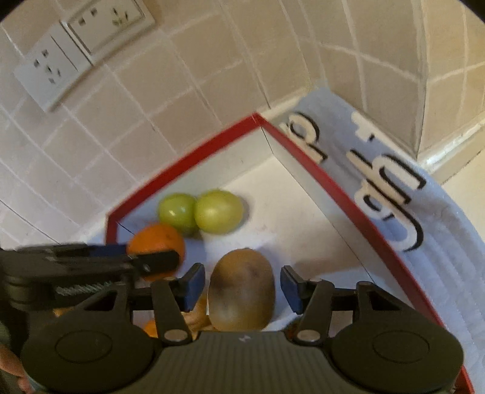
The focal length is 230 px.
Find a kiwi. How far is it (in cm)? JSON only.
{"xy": [241, 288], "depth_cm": 11.4}
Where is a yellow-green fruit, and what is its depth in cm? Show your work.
Position in the image: (219, 211)
Endpoints: (194, 208), (243, 216)
Apparent span = sqrt((243 - 194)^2 + (216 - 208)^2) = 50 px
Actual span ≈ 4.8 cm
Depth = focal length * actual span / apparent span = 230 * 4.8 / 50 = 22.1 cm
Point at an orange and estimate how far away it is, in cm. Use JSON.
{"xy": [159, 237], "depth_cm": 19.0}
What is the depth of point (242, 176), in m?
0.279
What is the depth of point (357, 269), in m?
0.165
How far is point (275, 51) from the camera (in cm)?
23.7
